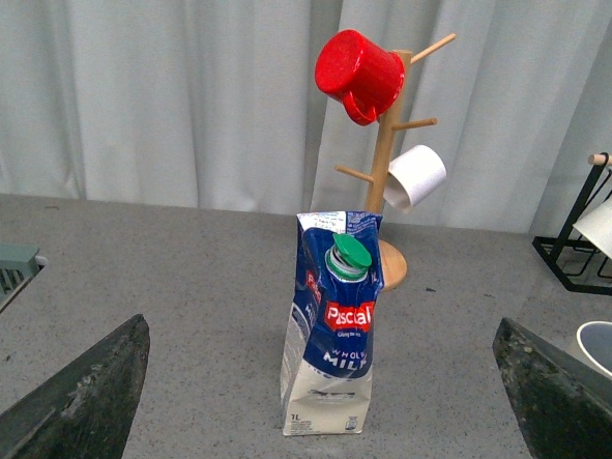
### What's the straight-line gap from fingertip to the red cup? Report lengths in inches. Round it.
15 in

